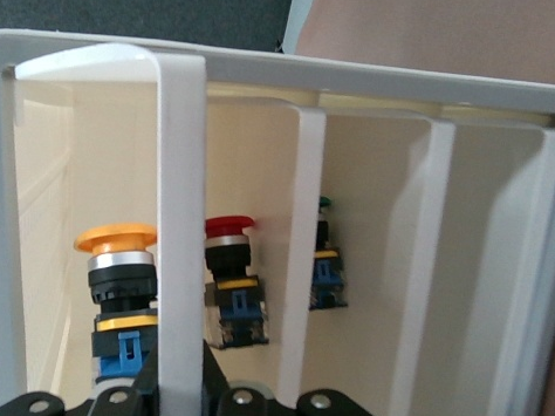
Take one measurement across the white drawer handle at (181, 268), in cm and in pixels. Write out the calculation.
Real span: about 1.2 cm
Edge pixels: (157, 269), (203, 268)
Apparent span = sqrt((203 - 157)^2 + (269 - 268)^2) = 46 px
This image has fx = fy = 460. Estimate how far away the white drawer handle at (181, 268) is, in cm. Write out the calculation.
Distance from the camera = focal length * real span / apparent span = 460 * 1.2 / 46 = 12.0 cm
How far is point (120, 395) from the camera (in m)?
0.121
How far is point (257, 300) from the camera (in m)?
0.265
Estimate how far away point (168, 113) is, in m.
0.116
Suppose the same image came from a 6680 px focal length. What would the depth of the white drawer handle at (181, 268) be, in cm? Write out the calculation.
Distance from the camera = focal length * real span / apparent span = 6680 * 1.2 / 46 = 174.3 cm
